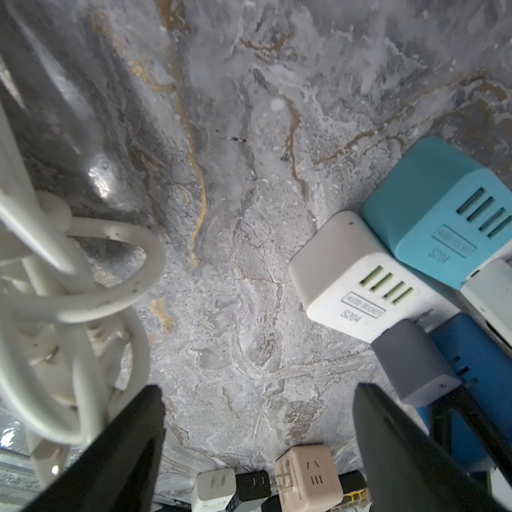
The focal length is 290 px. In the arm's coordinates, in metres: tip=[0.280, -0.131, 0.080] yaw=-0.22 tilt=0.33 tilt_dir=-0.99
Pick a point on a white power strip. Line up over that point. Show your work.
White power strip: at (357, 290)
Where the gripper would land: (228, 253)
Offset right in the image: about 0.059 m
Offset up in the image: about -0.008 m
Image right, in the arm's axes = (cos(yaw), sin(yaw)) = (cos(-0.22), sin(-0.22)) = (0.976, -0.218)
Image up, in the arm's axes = (-sin(yaw), cos(yaw)) = (0.218, 0.976)
Move = offset right * image right + offset up * image up = 0.059 * (0.976, -0.218) + (-0.008) * (0.218, 0.976) = (0.056, -0.021) m
Target = tip + move = (0.280, -0.131) + (0.056, -0.021) = (0.336, -0.152) m
Distance to move = sqrt(0.056^2 + (-0.021)^2) = 0.060 m
Lined up already (within 0.02 m)? 0.060 >= 0.02, so no
